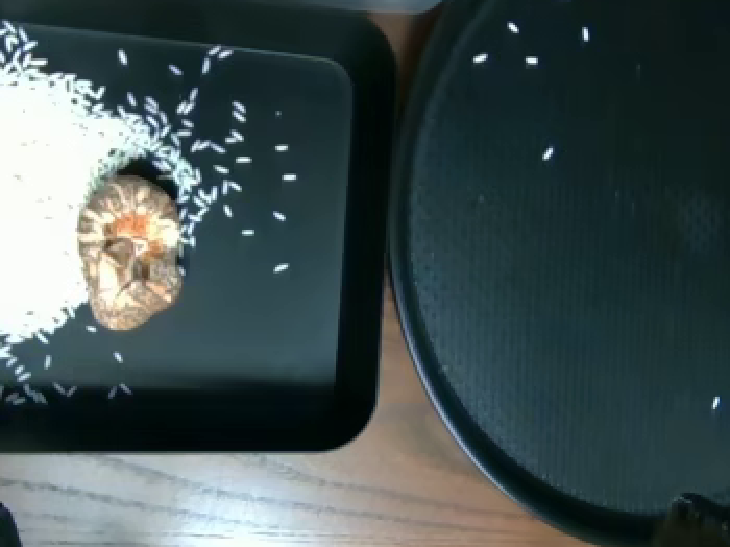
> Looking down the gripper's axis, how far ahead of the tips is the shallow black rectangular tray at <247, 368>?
20.3 cm.
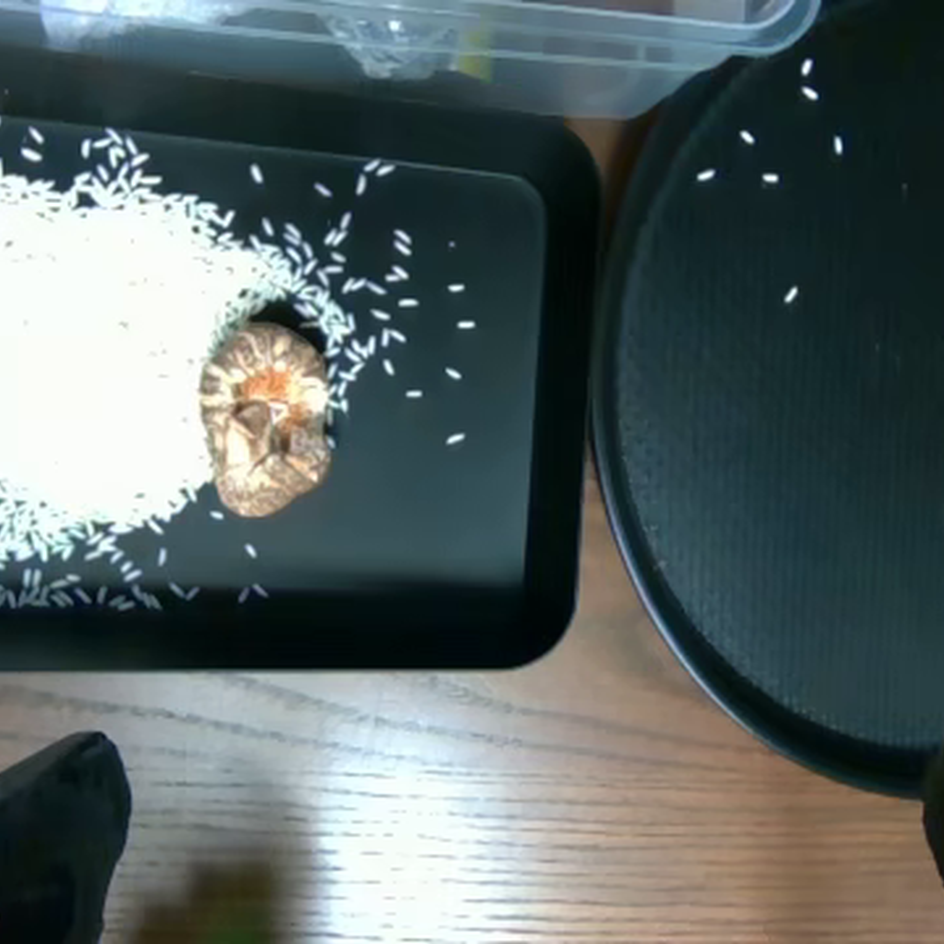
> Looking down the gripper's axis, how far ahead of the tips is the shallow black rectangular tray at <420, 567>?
20.4 cm.
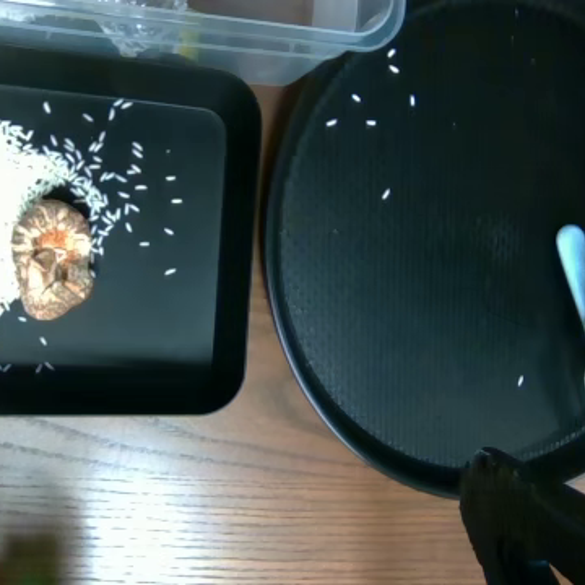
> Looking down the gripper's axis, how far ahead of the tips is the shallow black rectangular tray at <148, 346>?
20.4 cm.
